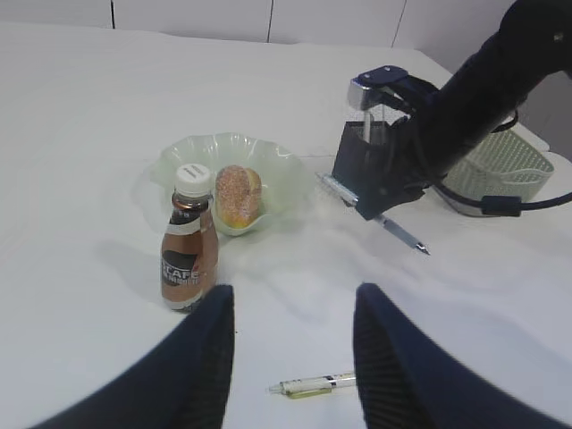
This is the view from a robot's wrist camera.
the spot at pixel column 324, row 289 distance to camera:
53.0cm
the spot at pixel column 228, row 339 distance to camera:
11.0cm
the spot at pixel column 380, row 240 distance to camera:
61.9cm
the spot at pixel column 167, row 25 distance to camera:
114.9cm
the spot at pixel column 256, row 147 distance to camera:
68.8cm
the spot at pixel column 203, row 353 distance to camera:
8.5cm
